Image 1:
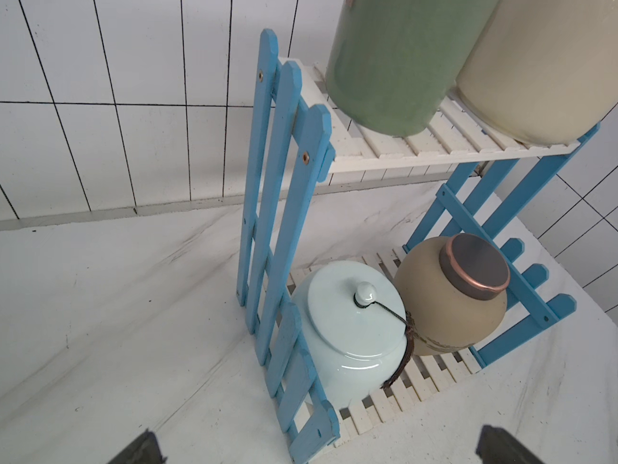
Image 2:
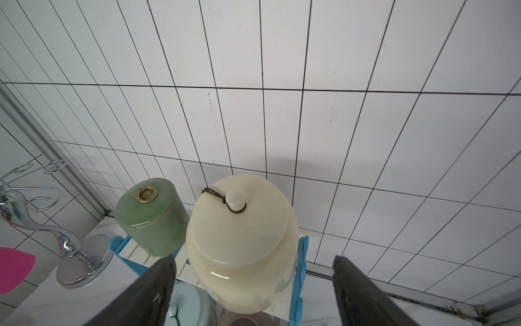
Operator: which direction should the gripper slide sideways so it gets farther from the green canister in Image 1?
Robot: left
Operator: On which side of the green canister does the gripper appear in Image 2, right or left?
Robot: right
